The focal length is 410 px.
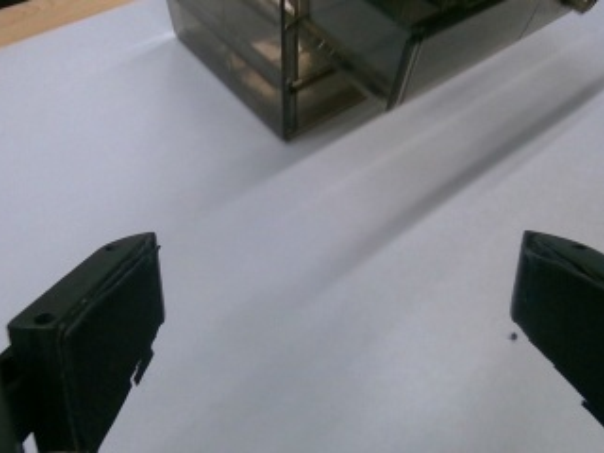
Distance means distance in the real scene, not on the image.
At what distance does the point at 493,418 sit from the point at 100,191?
0.210 meters

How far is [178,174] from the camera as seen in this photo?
22.2 cm

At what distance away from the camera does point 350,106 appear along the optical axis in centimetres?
25.3

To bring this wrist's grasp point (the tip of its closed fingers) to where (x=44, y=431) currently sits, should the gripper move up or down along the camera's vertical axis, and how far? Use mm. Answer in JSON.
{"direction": "down", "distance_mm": 24}

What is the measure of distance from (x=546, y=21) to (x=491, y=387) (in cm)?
16.0

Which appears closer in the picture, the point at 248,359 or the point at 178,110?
the point at 248,359

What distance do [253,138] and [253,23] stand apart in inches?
2.49

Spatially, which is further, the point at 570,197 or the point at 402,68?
the point at 570,197

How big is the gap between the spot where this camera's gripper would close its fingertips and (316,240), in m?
0.088

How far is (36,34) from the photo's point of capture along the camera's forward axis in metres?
0.293

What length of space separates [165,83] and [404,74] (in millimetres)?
179

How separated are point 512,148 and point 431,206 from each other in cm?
7.0

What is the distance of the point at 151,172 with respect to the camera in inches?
8.73

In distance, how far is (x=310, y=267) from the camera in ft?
0.635

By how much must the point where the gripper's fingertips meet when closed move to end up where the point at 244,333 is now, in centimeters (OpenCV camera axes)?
(-3.2, 3.8, 6.2)

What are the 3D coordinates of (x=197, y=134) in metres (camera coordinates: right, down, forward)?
(-0.062, -0.054, 0.239)

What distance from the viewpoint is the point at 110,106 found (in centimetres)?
25.0

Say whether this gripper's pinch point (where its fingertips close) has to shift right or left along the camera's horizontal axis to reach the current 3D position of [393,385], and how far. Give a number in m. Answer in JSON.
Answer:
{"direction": "right", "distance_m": 0.030}

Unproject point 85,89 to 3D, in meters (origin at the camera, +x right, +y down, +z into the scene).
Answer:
(-0.139, -0.088, 0.258)

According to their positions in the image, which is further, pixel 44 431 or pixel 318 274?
pixel 318 274

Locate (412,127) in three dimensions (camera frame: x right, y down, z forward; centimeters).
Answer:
(6.6, -5.9, 24.7)

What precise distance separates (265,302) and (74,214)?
11.0 cm

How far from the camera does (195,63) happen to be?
0.275 meters

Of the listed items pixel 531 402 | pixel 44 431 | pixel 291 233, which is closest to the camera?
pixel 44 431

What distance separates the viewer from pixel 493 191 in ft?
0.726

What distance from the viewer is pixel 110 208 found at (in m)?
0.208

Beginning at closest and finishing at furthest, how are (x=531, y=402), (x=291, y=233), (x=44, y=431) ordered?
(x=44, y=431) < (x=531, y=402) < (x=291, y=233)
